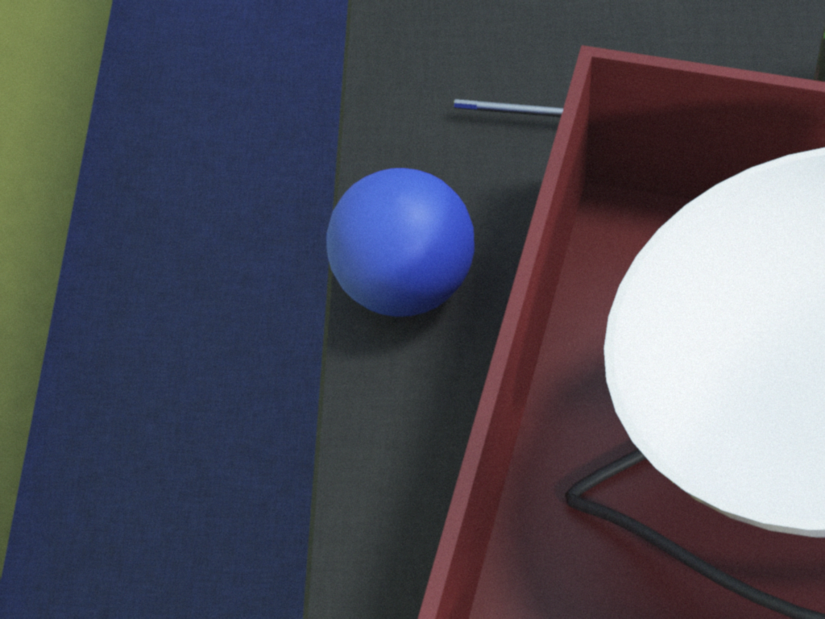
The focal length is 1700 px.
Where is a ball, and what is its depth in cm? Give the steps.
Pixel: (400, 242)
Edges: (348, 190), (452, 294)
Span in the image = √((452 - 348)² + (294 - 190)²) = 147 px
Physical span ≈ 5.6 cm
Distance = focal length × physical span / span in the image = 1700 × 5.6 / 147 = 64.8 cm
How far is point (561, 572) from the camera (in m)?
0.593
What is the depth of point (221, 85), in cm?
174.8
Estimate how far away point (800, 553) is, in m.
0.593
